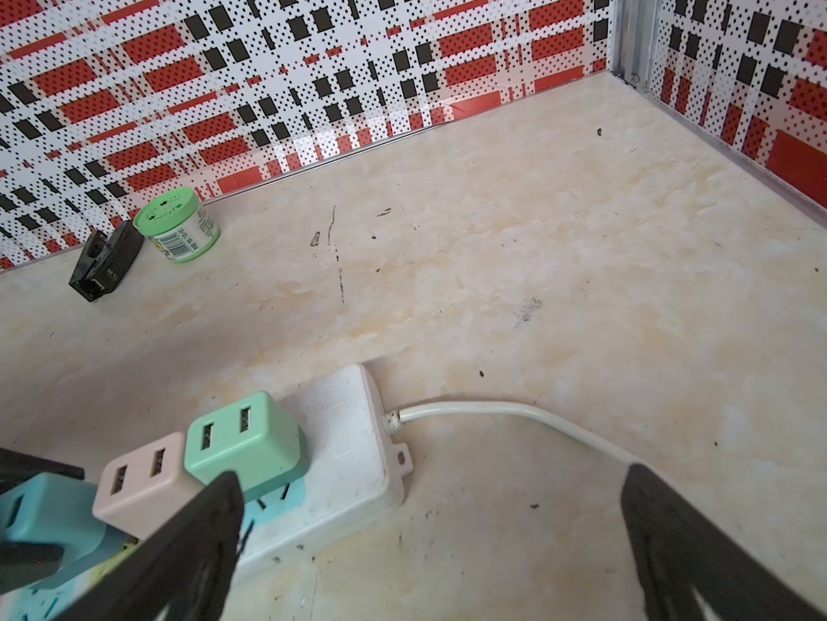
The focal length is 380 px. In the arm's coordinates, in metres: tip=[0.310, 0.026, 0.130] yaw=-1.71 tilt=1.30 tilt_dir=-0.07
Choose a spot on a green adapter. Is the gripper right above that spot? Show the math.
Green adapter: pixel (247, 438)
Where the gripper would land: (491, 596)
Error right in the picture ≈ -0.093 m
Error up in the picture ≈ 0.046 m
Picture right, in the arm's axes = (cos(yaw), sin(yaw)) = (cos(-1.71), sin(-1.71)) = (-0.139, -0.990)
Picture up, in the arm's axes = (-sin(yaw), cos(yaw)) = (0.990, -0.139)
Move = error right × picture right + error up × picture up = -0.093 × (-0.139, -0.990) + 0.046 × (0.990, -0.139) = (0.058, 0.086) m
New position = tip + move = (0.310, 0.026) + (0.058, 0.086) = (0.368, 0.112) m
Length of the move = √(0.058² + 0.086²) = 0.104 m
Lined up (within 0.02 m)? 0.104 ≥ 0.02, so no
